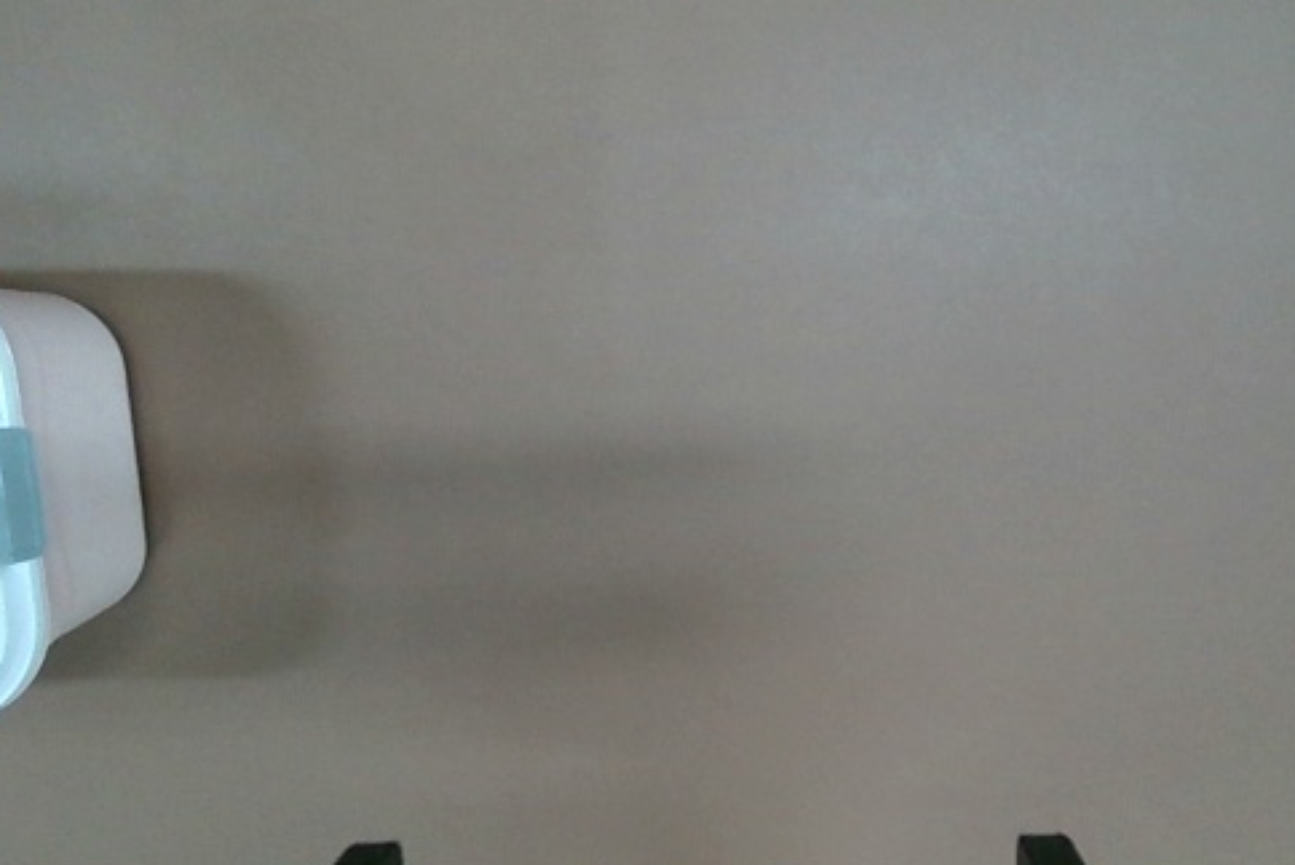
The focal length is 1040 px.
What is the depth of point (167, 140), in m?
0.606
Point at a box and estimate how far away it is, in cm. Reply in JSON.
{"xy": [1, 528], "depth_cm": 48.6}
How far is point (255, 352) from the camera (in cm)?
62.8
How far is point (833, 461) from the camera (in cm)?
63.8
